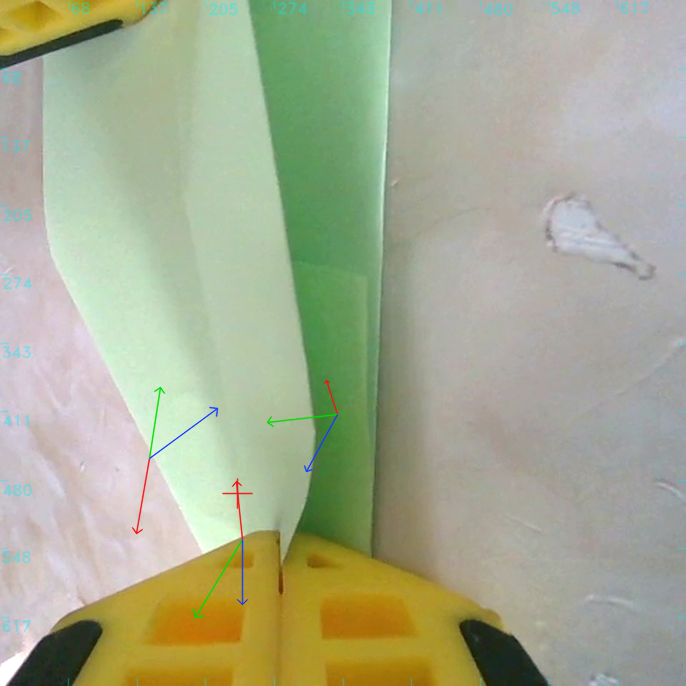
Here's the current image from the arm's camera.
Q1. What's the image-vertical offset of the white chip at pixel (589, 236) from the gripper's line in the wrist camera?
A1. up: 57 mm

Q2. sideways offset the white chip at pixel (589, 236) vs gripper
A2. right: 34 mm

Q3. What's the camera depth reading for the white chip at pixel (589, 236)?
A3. 61 mm

